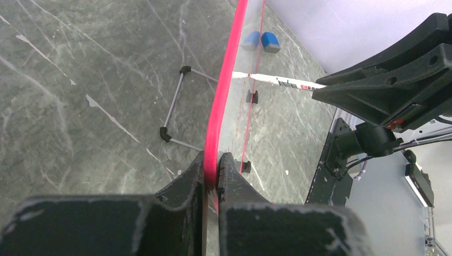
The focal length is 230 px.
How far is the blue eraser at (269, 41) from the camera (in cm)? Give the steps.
Real size ≈ 5.8 cm
Endpoints: (265, 32), (274, 52)
Size in the image = √((274 - 265)² + (52 - 32)²) = 22 px
Distance from the camera = focal length × real size / size in the image = 230 × 5.8 / 22 = 60.6 cm
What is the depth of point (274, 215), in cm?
3.3
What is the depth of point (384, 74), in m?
0.218
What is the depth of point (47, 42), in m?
0.317
